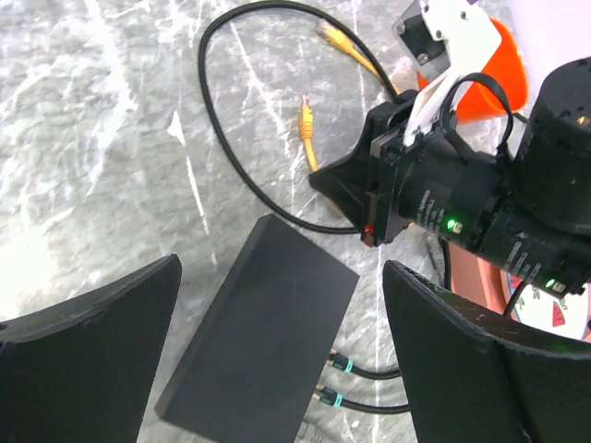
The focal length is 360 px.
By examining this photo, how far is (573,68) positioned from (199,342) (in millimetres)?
246

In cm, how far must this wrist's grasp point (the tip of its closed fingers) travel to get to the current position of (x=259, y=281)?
12.3

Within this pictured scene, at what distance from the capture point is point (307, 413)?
30.0 centimetres

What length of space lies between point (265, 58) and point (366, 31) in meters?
0.15

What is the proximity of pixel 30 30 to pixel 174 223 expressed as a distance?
0.16m

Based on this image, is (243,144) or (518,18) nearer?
(243,144)

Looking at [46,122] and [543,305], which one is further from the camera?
[543,305]

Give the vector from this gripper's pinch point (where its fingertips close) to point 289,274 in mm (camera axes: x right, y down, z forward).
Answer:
(2, 22, 132)

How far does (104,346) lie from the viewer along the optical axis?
0.302 feet

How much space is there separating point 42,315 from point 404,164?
7.54 inches

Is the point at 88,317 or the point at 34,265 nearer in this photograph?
the point at 88,317

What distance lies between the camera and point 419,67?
0.652ft

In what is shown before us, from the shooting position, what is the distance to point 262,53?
0.33 metres

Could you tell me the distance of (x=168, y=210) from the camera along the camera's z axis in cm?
26.7

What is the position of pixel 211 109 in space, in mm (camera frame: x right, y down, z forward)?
(-68, -93, 293)

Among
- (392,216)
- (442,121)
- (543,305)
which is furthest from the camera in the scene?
(543,305)

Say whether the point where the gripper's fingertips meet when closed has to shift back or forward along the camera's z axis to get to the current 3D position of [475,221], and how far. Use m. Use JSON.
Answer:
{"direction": "forward", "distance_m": 0.056}

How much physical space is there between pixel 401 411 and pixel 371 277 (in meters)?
0.12

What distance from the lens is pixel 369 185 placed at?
0.25m

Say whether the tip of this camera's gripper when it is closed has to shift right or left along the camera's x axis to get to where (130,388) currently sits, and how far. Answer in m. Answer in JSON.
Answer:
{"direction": "left", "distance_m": 0.043}

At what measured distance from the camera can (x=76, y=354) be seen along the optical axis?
80 millimetres

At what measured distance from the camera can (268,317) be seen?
26.7 cm

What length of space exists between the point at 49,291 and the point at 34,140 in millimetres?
97

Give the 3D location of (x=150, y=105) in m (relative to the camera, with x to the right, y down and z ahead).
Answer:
(-0.109, -0.089, 0.271)

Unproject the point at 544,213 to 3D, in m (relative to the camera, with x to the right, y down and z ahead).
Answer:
(0.119, -0.005, 0.170)

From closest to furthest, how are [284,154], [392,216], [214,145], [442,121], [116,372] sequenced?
[116,372]
[442,121]
[392,216]
[214,145]
[284,154]

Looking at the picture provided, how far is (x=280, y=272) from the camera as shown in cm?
27.8
